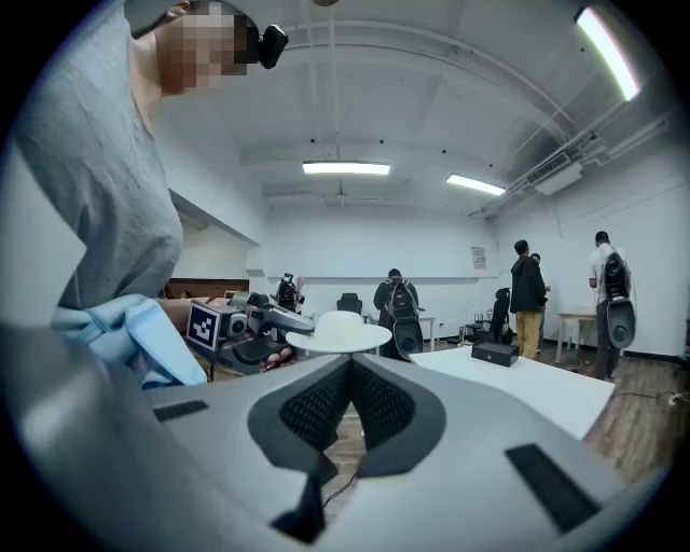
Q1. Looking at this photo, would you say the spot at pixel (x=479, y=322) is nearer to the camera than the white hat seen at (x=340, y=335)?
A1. No.

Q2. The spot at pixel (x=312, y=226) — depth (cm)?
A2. About 338.9 centimeters.

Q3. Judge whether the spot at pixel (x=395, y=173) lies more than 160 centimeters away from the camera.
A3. Yes.

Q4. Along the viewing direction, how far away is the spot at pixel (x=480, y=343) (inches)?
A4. About 30.2 inches.

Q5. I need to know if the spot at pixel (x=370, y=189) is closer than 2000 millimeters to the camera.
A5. No.

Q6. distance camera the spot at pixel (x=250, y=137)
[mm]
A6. About 1796 millimeters.

